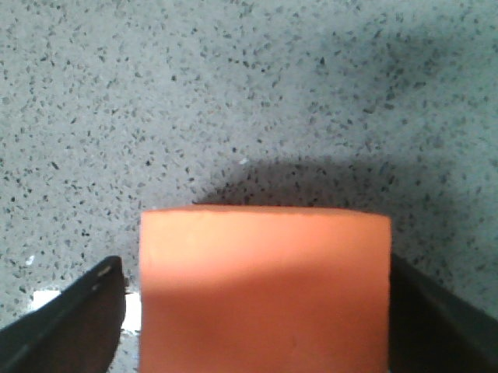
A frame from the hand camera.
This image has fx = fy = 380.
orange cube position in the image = x=264, y=287
